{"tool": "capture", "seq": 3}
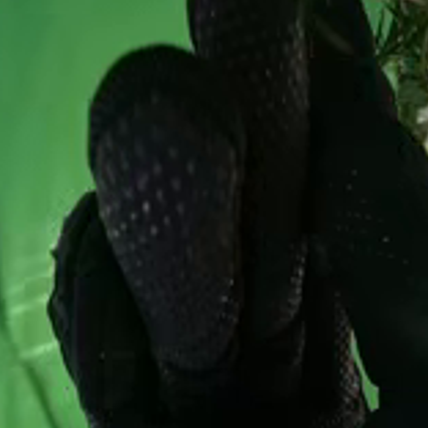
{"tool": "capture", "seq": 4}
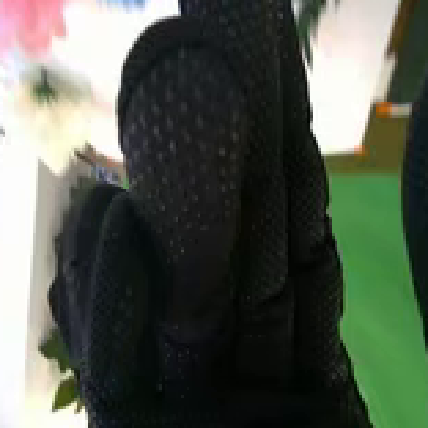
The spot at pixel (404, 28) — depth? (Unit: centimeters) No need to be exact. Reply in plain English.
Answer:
The spot at pixel (404, 28) sits about 17 cm away.
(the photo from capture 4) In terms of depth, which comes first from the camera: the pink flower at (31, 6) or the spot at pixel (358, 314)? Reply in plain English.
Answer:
The pink flower at (31, 6).
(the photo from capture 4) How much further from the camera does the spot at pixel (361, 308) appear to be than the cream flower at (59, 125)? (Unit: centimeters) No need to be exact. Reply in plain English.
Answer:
85 cm more distance.
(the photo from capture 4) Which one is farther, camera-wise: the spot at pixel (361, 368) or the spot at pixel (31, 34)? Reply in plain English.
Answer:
The spot at pixel (361, 368) is more distant.
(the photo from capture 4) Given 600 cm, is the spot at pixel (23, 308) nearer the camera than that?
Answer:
Yes.
